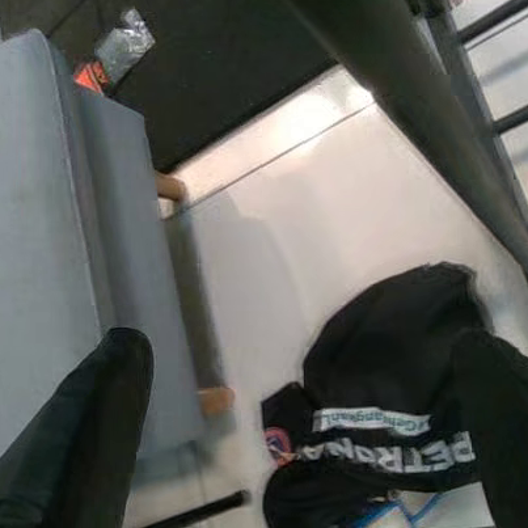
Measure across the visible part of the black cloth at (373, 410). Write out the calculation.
Real size ≈ 23.1 cm
Opposite edges: (342, 308), (397, 489)
Size in pixels = √((397 − 342)² + (489 − 308)²) = 189 px
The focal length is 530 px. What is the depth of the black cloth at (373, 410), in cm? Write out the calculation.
Distance from the camera = focal length × real size / size in pixels = 530 × 23.1 / 189 = 64.8 cm
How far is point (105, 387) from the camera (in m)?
0.082
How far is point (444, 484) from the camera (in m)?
0.586
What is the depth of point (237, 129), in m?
0.839
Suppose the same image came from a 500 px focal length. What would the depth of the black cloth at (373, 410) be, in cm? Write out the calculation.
Distance from the camera = focal length × real size / size in pixels = 500 × 23.1 / 189 = 61.1 cm
